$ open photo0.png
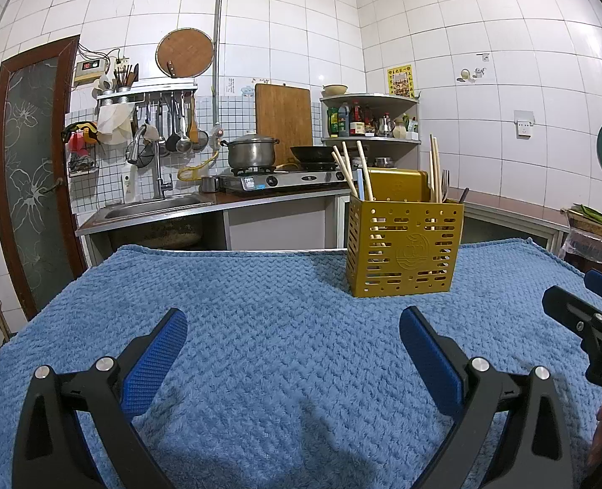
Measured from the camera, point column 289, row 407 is 0.18m away.
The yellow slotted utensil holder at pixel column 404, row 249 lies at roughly 0.31m from the camera.
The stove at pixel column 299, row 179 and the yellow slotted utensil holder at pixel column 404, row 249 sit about 0.98m from each other.
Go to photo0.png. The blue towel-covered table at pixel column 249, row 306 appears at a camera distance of 0.32m.
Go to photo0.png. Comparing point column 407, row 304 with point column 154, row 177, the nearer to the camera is point column 407, row 304.
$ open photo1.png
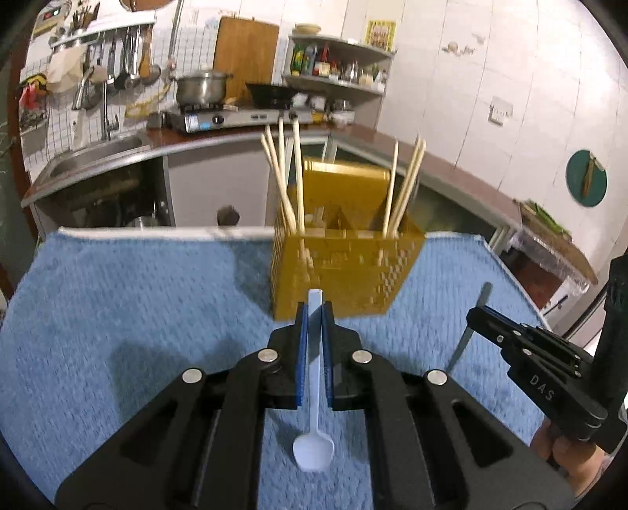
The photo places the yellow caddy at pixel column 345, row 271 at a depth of 0.24m.
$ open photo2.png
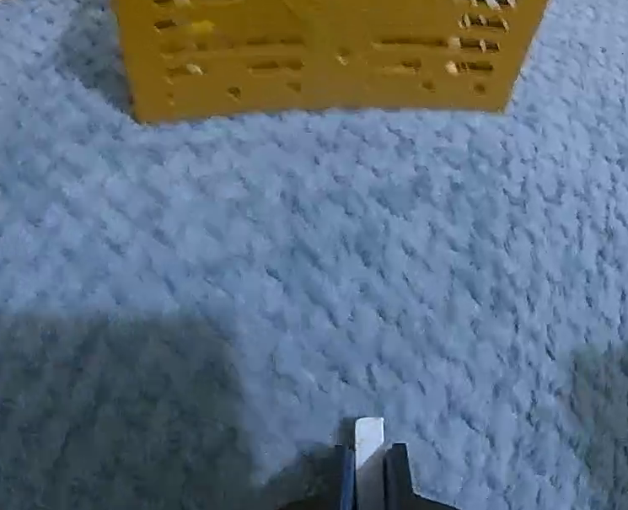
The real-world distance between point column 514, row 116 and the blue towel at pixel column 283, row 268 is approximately 0.12m.
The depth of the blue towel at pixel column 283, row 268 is 0.16m.
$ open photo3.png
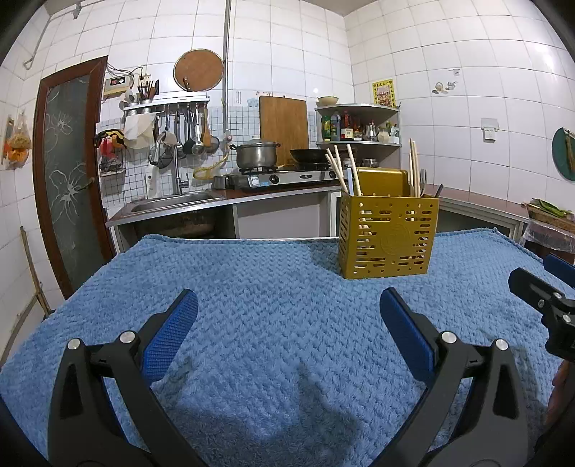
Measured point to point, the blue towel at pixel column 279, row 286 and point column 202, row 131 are 1.35m apart.
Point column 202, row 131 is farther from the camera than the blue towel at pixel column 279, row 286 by 0.99m.
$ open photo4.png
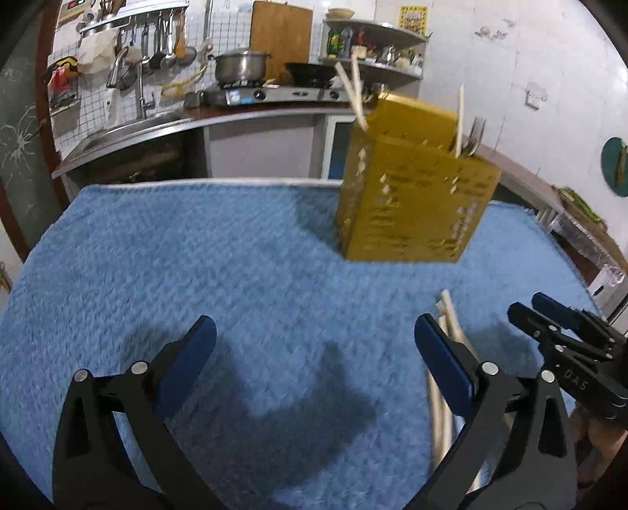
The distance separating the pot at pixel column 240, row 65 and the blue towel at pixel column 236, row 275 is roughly 1.04m.
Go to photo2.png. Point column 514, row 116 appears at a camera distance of 0.21m.
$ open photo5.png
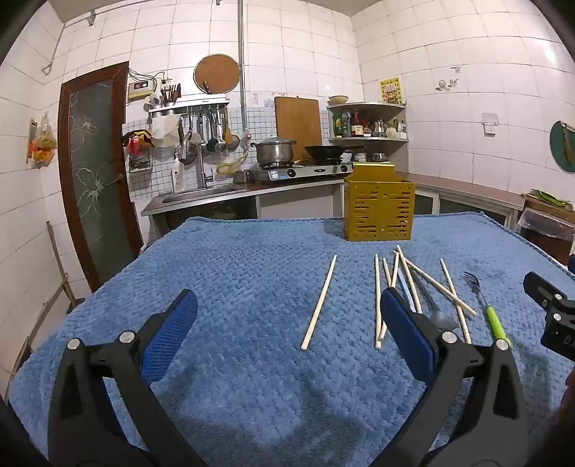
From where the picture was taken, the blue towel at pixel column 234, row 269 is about 0.37m away.
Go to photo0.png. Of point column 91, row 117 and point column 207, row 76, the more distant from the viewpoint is point column 207, row 76.
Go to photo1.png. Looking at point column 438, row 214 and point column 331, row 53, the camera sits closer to point column 438, row 214.
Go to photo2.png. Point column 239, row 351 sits 0.14m from the camera.
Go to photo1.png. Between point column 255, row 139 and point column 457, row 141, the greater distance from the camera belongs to point column 457, row 141.
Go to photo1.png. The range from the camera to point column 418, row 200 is 1.08m.
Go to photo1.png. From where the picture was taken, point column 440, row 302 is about 0.35m away.
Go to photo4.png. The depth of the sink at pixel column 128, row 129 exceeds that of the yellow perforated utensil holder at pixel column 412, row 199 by 0.49m.
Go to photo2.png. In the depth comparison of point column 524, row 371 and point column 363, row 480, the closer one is point column 363, row 480.
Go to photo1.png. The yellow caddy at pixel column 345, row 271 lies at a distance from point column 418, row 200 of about 1.00m.
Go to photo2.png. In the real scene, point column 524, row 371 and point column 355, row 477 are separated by 0.06m, point to point.
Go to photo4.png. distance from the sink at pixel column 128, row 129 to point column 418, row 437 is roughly 1.20m
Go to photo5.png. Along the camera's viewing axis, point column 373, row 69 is 1.75m out.
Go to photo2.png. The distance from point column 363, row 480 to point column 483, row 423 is 0.04m.
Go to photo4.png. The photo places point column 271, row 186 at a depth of 0.35m.
